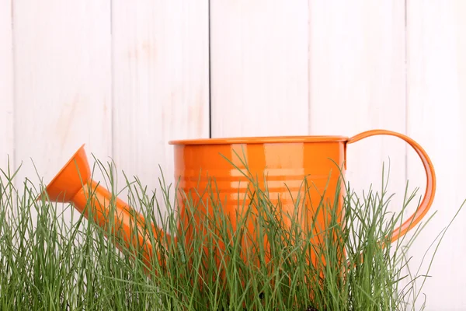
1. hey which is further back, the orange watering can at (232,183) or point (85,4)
Point (85,4) is further.
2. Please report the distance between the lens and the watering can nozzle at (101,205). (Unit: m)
Estimated at 0.558 metres.
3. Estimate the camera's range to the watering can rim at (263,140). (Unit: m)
The camera is 0.563 metres from the watering can rim at (263,140).
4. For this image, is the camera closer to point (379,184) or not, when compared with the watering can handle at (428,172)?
No
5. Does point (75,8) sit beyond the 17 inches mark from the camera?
Yes
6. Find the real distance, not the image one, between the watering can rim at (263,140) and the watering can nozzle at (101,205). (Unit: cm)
Roughly 11.6 centimetres in a straight line.
